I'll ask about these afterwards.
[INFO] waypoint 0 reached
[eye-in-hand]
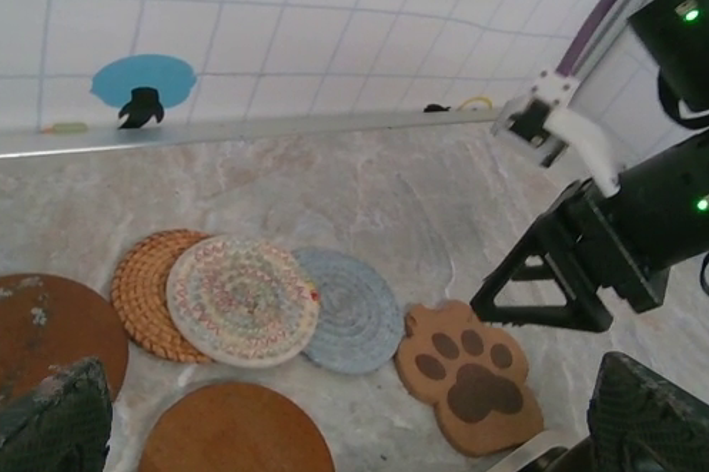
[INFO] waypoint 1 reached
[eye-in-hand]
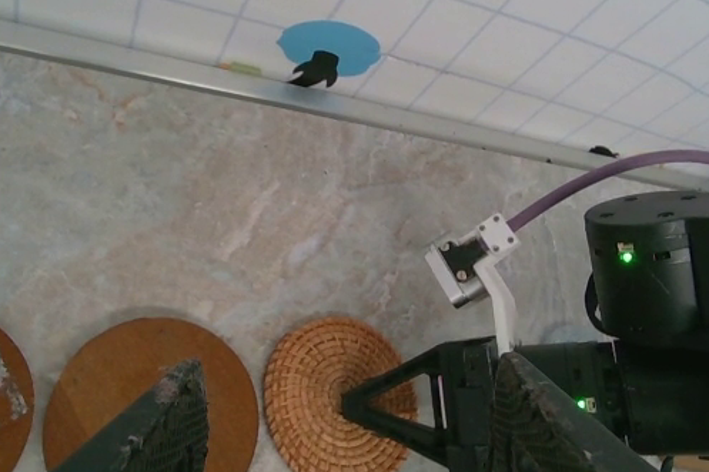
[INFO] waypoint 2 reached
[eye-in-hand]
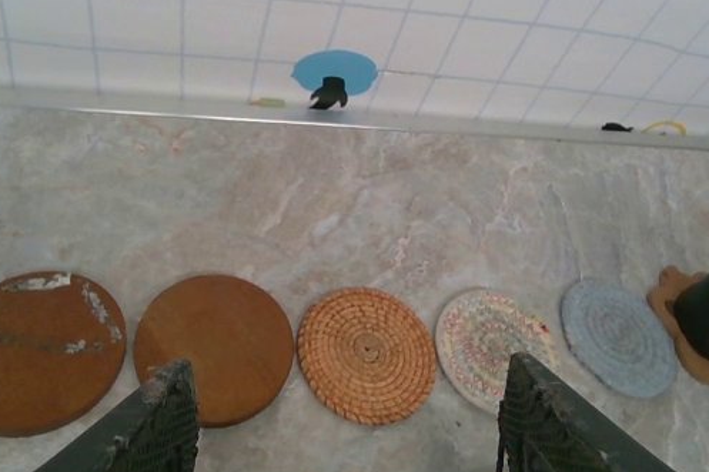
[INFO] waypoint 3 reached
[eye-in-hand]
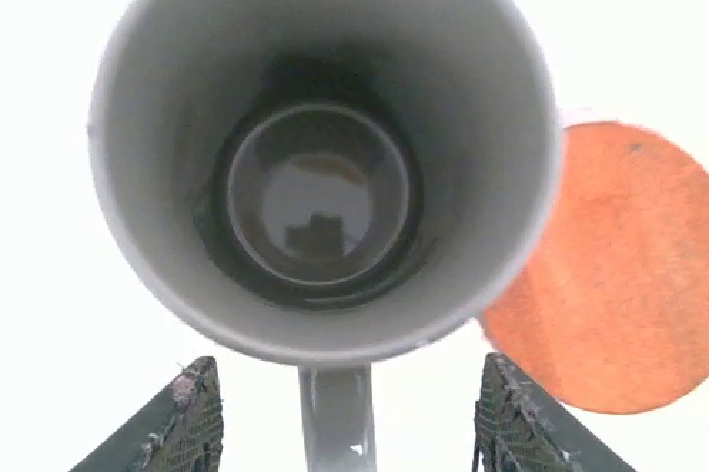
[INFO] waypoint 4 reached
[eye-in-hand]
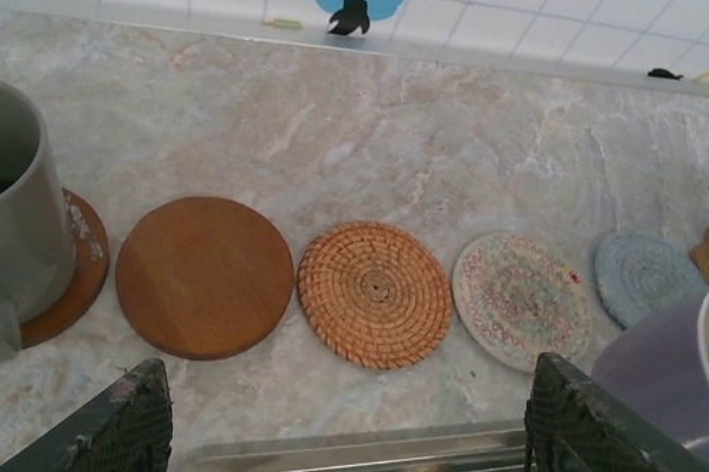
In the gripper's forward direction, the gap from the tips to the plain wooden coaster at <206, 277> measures 21 cm.
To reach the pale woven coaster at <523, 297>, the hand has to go right.
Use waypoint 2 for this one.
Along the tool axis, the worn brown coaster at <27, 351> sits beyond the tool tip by 20 cm.
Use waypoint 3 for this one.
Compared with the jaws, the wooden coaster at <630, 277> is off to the right.
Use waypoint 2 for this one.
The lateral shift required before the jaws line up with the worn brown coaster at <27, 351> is 20 cm to the left.
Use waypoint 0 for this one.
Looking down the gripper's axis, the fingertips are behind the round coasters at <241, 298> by 24 cm.
